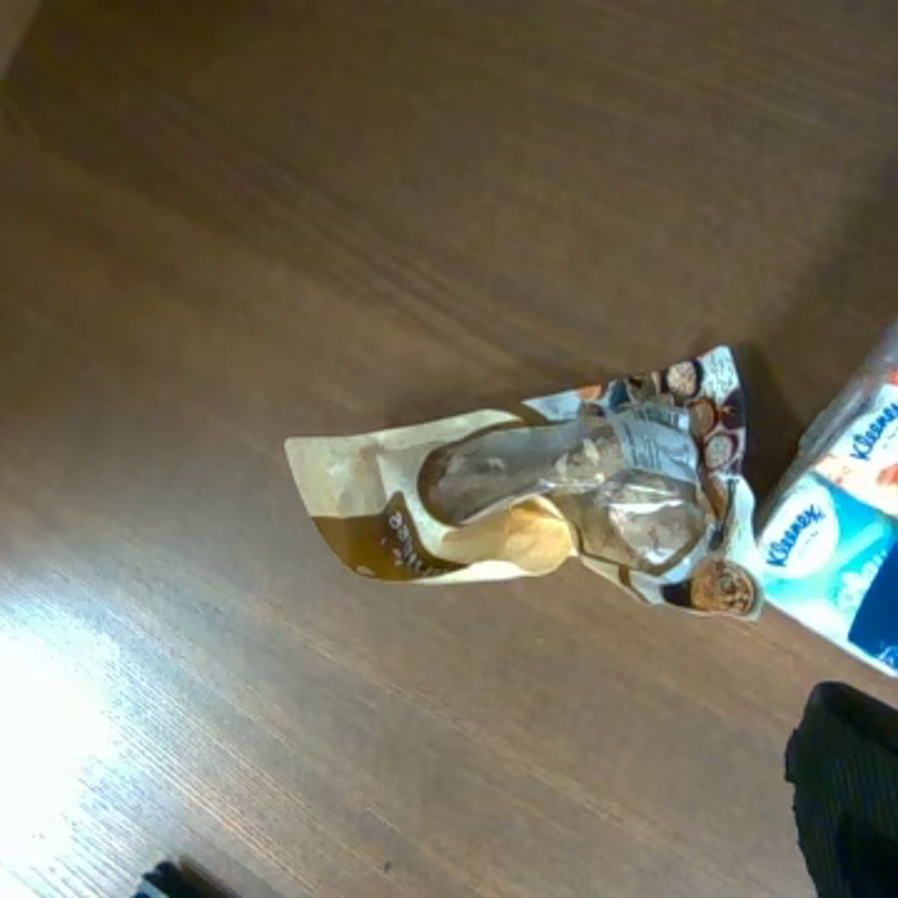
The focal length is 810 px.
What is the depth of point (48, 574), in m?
0.480
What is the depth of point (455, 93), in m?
0.456
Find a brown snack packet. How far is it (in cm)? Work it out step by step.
Location: (470, 497)
Edges: (349, 565), (742, 481)
Span in the image = √((742 - 349)² + (565 - 481)²) = 402 px
Actual span ≈ 17.8 cm
Depth = focal length × actual span / span in the image = 810 × 17.8 / 402 = 35.9 cm
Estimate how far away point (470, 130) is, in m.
0.450
